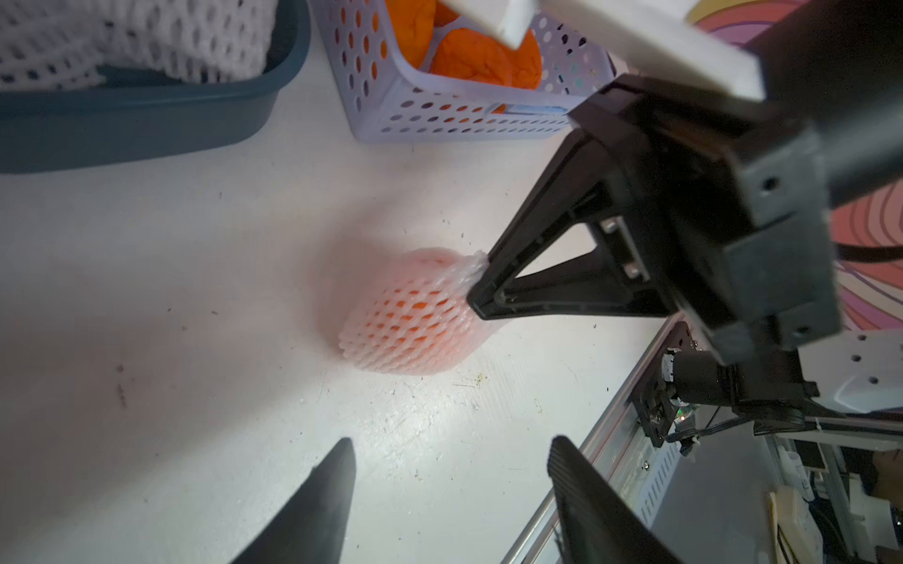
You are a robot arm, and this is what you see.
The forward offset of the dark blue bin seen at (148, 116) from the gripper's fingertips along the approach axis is 6.6 centimeters.
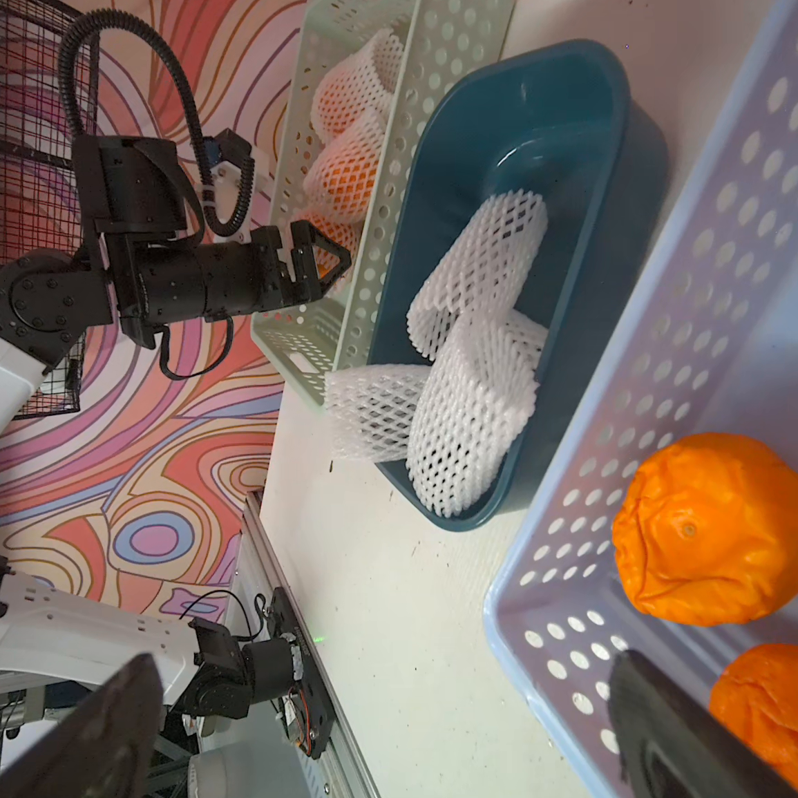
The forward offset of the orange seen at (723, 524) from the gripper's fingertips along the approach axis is 7.1 centimeters.
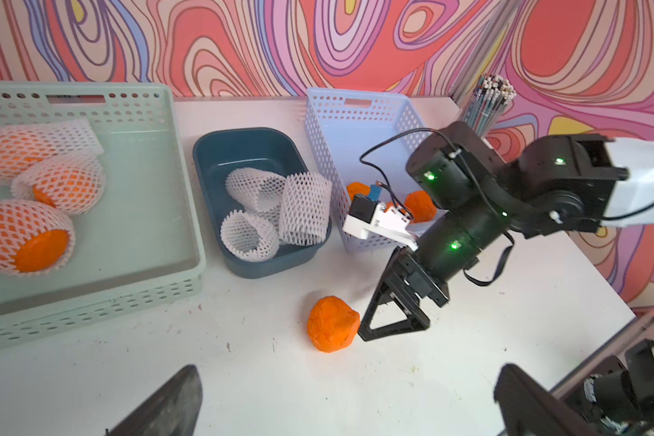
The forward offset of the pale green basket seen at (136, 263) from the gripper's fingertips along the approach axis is 27.2 centimeters.
